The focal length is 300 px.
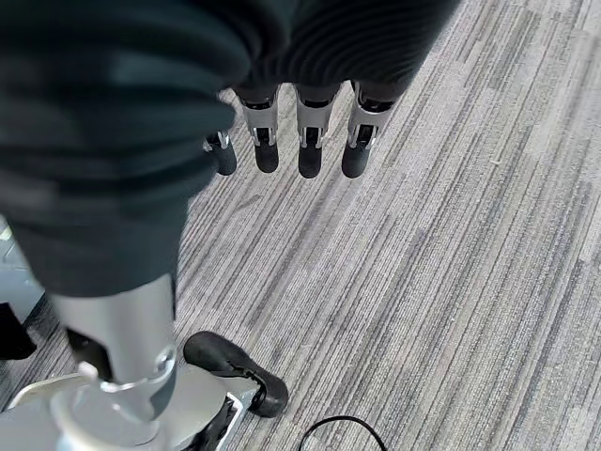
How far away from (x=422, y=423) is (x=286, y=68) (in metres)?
0.513

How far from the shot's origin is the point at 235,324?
48.4cm

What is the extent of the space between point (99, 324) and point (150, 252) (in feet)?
0.104

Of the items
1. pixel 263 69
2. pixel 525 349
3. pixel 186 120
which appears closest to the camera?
pixel 186 120

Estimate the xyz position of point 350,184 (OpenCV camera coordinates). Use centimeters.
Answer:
(11.6, -9.9, 52.5)

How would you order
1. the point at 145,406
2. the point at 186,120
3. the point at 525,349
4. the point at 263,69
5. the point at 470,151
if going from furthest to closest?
the point at 470,151
the point at 525,349
the point at 145,406
the point at 263,69
the point at 186,120

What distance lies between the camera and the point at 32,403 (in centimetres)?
19.0

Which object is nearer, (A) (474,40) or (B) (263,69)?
(B) (263,69)

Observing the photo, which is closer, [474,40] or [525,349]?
[525,349]

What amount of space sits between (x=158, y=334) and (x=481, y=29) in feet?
2.517

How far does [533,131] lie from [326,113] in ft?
1.876

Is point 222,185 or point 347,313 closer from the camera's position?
point 347,313

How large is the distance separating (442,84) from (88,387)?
26.66 inches

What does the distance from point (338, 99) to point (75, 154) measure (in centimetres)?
59.6

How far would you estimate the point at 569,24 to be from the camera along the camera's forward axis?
556 millimetres

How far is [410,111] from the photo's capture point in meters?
0.546

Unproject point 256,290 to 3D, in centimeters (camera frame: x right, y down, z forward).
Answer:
(-4.9, 8.5, 49.4)

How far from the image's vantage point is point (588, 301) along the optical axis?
1.473ft

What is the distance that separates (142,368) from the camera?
0.136 metres

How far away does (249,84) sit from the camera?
0.091 metres

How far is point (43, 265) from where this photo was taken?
0.211 feet

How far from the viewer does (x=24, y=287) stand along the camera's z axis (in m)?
0.466

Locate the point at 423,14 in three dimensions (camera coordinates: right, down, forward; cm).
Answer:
(2.8, -4.7, 6.1)
